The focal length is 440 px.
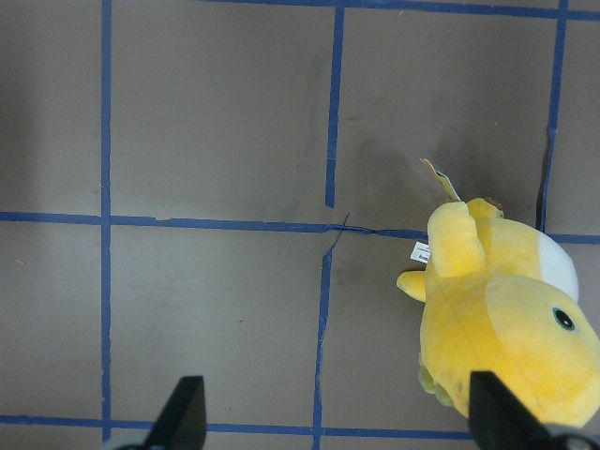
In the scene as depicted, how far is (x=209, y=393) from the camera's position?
492 millimetres

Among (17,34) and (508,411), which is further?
(17,34)

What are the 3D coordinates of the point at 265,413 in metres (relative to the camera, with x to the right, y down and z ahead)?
(-0.040, 0.213, 0.494)

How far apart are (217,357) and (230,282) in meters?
0.09

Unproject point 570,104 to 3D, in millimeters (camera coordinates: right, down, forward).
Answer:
(287, -130, 462)

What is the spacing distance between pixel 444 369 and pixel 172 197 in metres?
0.32

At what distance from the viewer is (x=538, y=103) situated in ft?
1.51

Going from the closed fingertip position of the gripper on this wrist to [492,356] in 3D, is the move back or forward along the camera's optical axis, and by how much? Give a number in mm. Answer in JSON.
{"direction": "forward", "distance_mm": 115}

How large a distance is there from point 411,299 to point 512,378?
0.706 ft

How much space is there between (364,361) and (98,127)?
385mm

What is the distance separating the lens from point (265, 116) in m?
0.46

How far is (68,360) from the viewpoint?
1.599 feet

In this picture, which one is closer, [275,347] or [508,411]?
[508,411]

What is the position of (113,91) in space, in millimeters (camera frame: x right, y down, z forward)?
(-197, -142, 458)

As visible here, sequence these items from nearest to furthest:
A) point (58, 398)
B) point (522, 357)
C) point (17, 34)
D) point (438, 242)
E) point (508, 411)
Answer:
1. point (508, 411)
2. point (522, 357)
3. point (438, 242)
4. point (17, 34)
5. point (58, 398)

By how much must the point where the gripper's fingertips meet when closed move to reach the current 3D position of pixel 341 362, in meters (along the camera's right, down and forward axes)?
(0.033, 0.095, 0.328)

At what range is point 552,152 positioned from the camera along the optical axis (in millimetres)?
467

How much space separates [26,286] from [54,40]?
0.871ft

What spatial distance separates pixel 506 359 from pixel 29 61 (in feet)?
1.70

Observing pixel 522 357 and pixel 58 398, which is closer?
pixel 522 357

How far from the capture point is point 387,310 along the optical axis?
1.585 ft

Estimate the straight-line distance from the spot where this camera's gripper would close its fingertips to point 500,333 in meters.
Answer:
0.17

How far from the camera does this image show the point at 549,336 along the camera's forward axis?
0.27m

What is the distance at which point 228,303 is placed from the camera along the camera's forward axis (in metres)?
0.48

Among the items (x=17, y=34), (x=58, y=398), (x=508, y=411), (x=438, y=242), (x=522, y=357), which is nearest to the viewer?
(x=508, y=411)

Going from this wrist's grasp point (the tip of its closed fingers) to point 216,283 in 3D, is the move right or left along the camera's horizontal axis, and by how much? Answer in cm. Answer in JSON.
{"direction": "left", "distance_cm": 10.6}

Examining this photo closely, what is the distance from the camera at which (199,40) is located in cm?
45.3
